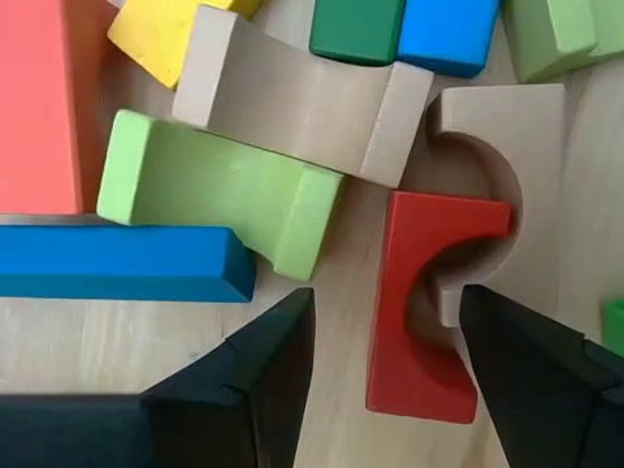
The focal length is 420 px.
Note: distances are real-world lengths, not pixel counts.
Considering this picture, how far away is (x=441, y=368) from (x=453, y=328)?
0.041ft

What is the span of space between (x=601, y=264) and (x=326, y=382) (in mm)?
93

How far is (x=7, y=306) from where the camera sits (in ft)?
0.492

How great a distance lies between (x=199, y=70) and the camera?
4.03 inches

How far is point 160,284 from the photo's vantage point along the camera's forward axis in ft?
0.382

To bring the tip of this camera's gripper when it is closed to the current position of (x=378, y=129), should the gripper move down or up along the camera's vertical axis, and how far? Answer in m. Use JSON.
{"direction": "up", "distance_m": 0.044}

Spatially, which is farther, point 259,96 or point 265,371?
point 259,96

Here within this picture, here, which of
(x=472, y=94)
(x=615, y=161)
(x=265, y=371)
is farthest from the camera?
(x=615, y=161)

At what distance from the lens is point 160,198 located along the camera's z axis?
0.370 ft

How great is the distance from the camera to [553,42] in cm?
9.6

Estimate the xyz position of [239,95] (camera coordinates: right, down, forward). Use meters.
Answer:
(-0.018, -0.034, 0.106)

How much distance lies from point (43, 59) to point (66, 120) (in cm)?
1.4

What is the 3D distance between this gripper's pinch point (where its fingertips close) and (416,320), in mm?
9

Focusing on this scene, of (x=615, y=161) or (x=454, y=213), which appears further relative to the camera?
(x=615, y=161)

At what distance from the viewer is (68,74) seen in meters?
0.106

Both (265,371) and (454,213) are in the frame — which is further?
(454,213)

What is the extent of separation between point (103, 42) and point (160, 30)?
0.020m

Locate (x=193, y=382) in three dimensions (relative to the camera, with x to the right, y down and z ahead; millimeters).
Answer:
(-17, 22, 62)

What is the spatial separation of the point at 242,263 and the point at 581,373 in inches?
3.43

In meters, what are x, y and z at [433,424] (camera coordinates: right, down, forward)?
(0.040, 0.063, 0.135)

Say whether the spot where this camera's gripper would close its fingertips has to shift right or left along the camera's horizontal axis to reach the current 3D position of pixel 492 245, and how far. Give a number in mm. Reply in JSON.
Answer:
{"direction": "right", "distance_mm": 26}

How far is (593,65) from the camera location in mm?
112

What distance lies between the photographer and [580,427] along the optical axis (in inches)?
2.28

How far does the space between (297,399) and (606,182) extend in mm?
106

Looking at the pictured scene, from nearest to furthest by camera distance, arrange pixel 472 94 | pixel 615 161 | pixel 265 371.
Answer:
pixel 265 371 → pixel 472 94 → pixel 615 161

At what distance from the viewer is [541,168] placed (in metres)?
0.093

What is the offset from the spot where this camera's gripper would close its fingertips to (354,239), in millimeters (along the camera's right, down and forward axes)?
(-6, -18, 21)
